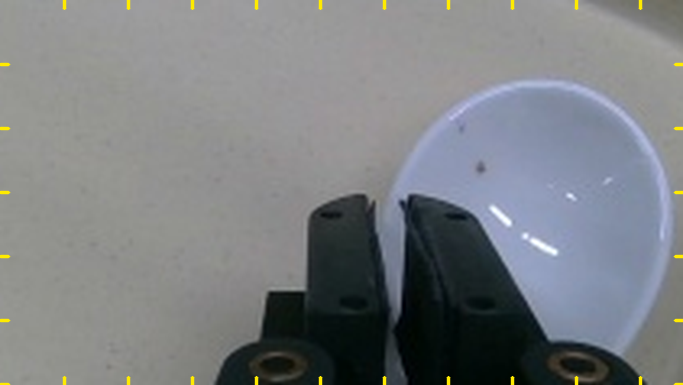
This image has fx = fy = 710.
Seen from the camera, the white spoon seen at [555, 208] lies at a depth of 11cm.
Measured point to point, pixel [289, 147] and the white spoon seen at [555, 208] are 5cm apart.
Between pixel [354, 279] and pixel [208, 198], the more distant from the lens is pixel [208, 198].
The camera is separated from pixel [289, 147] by 14cm.
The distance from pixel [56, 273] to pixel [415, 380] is 7cm.
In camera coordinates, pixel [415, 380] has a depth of 9cm.
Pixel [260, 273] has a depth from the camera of 12cm.
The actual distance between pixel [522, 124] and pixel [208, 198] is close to 6cm.
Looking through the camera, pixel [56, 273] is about 12cm away.
